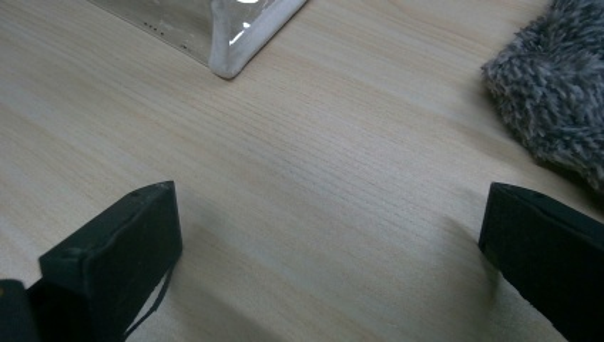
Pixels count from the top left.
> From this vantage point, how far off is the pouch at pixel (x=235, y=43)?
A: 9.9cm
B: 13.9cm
B
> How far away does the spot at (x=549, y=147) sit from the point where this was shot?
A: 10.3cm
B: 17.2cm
A
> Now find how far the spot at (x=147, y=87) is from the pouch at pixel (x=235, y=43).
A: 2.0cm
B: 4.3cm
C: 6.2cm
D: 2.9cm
B
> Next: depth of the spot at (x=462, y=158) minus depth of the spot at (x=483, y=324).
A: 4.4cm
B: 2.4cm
B
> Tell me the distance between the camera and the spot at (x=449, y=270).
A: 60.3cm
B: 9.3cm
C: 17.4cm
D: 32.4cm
B
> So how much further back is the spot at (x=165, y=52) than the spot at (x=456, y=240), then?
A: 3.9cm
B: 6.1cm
A
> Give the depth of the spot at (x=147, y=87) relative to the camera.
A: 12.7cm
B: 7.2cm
A
